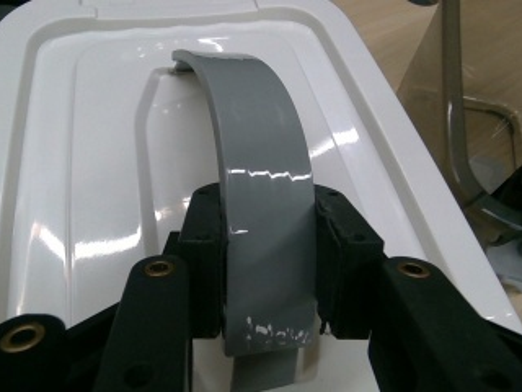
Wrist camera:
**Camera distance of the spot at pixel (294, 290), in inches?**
approximately 3.6 inches

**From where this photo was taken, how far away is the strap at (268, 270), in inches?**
approximately 3.5 inches

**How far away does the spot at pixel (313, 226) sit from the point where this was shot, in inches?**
approximately 3.7 inches

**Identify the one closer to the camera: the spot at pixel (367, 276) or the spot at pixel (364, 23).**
the spot at pixel (367, 276)

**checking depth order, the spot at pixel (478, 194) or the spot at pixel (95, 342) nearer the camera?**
the spot at pixel (95, 342)

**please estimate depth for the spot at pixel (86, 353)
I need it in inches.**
approximately 2.5 inches

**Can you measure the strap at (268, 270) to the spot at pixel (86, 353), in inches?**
approximately 1.8 inches

